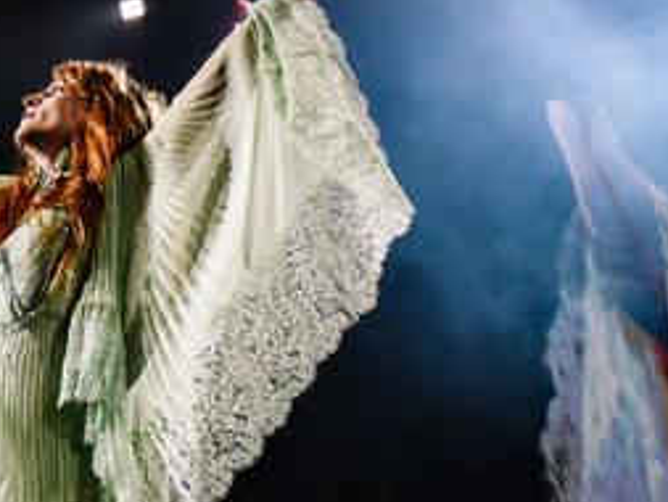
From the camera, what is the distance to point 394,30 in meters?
4.42

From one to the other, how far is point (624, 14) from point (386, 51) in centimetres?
92

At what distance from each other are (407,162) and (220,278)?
284 centimetres

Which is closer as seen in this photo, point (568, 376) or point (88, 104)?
point (88, 104)

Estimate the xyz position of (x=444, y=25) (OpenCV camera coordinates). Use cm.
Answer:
(42, -85, 441)

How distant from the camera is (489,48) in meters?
4.44

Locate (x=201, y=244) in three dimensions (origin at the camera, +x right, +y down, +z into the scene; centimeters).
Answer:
(-21, -1, 182)

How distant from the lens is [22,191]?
1983 mm

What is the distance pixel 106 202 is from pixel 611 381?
2990 mm

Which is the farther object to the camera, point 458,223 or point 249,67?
point 458,223

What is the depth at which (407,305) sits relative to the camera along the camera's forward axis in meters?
4.50

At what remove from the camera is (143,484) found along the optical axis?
5.61 feet

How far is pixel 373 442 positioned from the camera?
14.4 feet

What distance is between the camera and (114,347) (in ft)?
5.66

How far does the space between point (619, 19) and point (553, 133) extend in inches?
19.6

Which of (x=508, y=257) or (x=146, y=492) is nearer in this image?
(x=146, y=492)

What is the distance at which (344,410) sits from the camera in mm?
4411

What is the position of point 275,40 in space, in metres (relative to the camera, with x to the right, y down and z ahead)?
(-0.09, -0.31, 1.76)

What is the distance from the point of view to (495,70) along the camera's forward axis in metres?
4.46

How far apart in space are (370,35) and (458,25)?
33 cm

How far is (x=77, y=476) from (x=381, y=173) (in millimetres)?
633
